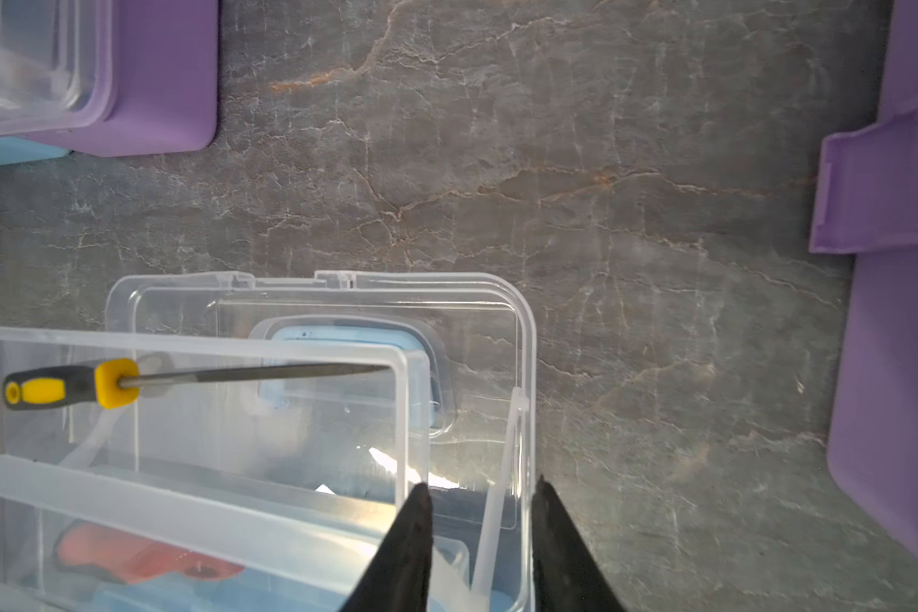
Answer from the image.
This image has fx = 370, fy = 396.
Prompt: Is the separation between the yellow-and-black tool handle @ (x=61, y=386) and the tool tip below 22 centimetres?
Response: Yes

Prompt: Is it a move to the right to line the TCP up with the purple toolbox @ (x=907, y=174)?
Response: Yes

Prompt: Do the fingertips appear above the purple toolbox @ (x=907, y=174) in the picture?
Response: No.

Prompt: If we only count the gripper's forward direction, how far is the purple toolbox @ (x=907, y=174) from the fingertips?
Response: The gripper's remaining advance to be level with the purple toolbox @ (x=907, y=174) is 10.2 centimetres.

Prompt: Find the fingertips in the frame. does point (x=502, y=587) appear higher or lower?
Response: In the frame, point (x=502, y=587) appears lower than the fingertips.

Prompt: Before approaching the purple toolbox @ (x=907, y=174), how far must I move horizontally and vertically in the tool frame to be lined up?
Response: The in-plane displacement from the gripper axis to the purple toolbox @ (x=907, y=174) amounts to 18.4 centimetres right and 6.3 centimetres up.

